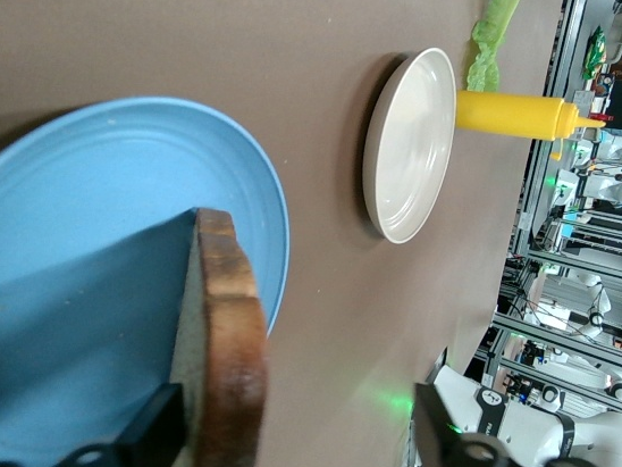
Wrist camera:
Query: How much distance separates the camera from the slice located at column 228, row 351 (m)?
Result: 0.131m
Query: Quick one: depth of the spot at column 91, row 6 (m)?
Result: 0.182m
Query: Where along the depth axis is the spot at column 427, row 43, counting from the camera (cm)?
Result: 47.1cm
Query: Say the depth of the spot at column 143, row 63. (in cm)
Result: 20.7cm
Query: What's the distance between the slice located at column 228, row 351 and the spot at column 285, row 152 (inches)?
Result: 8.0in
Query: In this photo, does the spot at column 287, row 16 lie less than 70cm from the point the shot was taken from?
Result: Yes
